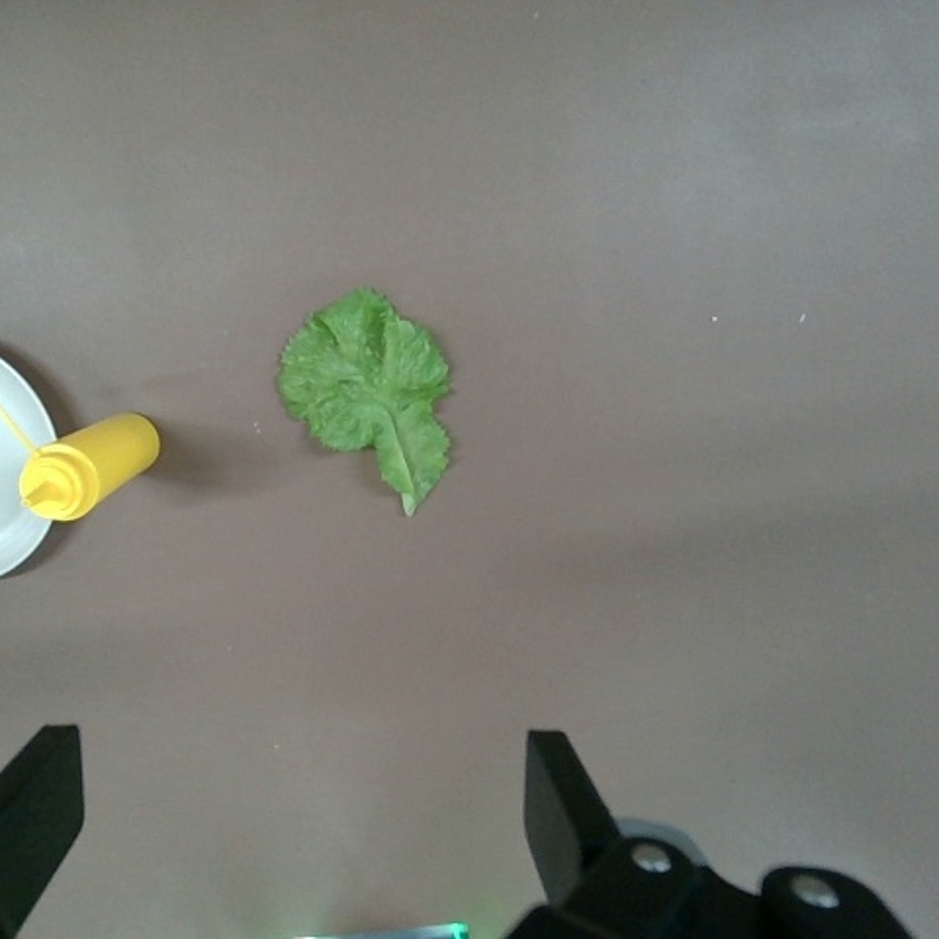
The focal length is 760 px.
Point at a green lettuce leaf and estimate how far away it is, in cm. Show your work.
Position in the image: (370, 384)
Edges: (301, 328), (448, 448)
Size in pixels = sqrt((448 - 301)**2 + (448 - 328)**2) = 190 px
True size ~ 14.2 cm
Distance = focal length * true size / size in pixels = 760 * 14.2 / 190 = 56.8 cm
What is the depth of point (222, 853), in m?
0.665
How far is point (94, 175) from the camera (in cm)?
54.9
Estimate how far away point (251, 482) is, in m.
0.595
